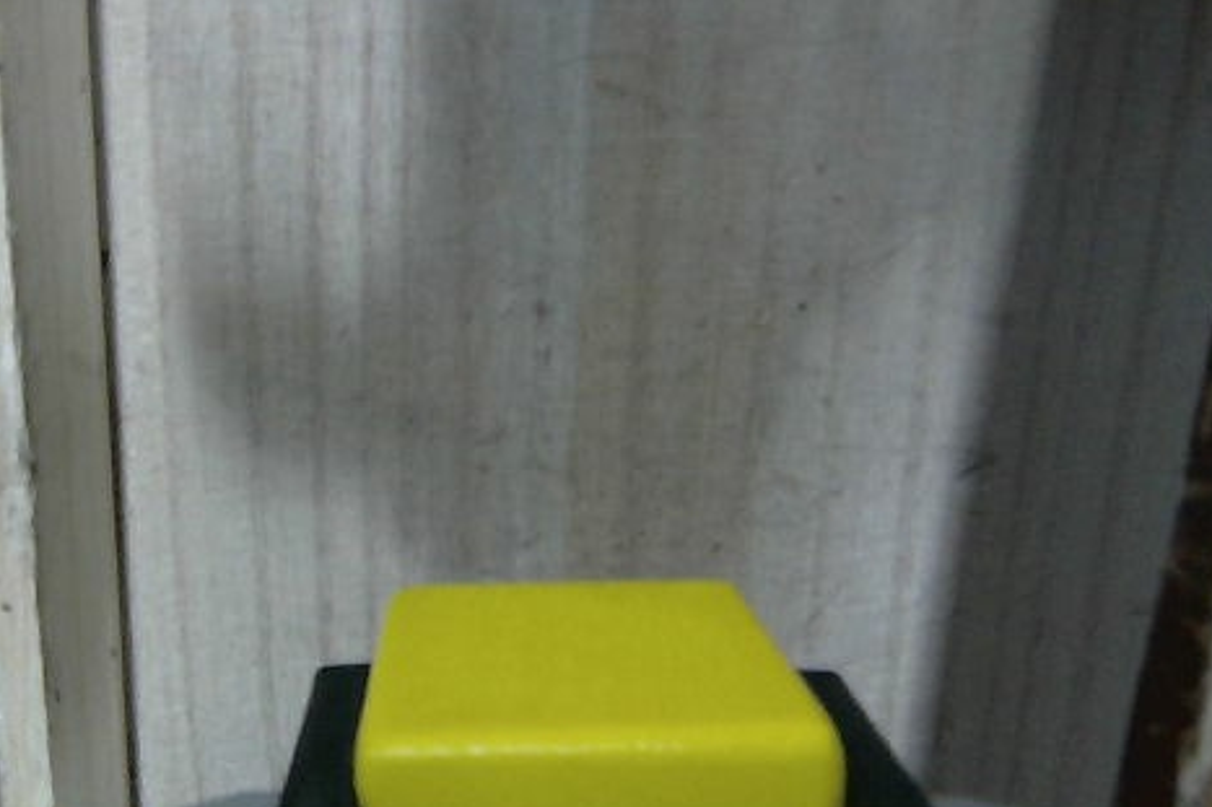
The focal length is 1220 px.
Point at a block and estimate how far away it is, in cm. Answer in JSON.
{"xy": [600, 771], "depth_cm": 12.4}
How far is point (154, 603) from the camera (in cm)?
20.4
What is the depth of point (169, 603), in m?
0.204
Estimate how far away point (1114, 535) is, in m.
0.204
